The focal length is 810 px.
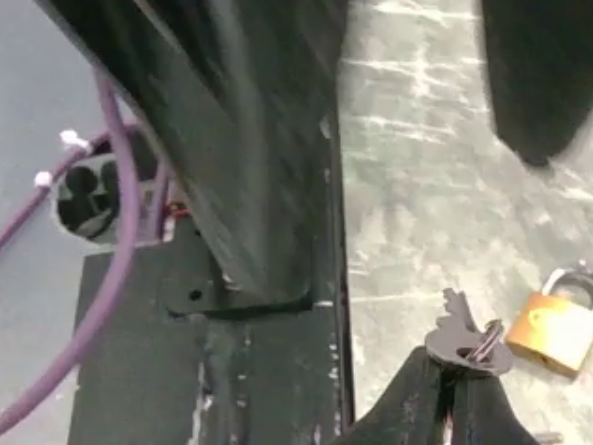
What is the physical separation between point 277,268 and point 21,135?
434 millimetres

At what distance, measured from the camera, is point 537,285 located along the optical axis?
384 mm

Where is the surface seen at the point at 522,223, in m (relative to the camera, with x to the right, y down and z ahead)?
(0.117, 0.000, 0.410)

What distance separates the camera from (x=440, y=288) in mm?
395

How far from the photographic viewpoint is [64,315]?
42.7 centimetres

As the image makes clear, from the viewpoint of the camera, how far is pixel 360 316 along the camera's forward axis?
394mm

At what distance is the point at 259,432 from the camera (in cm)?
36.3

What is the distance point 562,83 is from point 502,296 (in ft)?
0.913

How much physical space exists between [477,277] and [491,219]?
0.038 metres

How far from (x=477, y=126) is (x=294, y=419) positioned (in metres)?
0.204

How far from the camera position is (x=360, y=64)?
51.8 cm

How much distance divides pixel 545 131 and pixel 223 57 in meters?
0.061

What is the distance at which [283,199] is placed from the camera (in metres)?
0.102

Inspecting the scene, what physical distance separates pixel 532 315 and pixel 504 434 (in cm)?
27.8

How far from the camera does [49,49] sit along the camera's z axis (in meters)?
0.571

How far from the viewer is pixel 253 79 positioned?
8.8 cm

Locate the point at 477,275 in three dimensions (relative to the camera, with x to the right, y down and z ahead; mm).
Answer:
(90, 26, 395)

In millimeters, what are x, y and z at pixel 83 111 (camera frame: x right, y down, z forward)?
(-121, -65, 523)
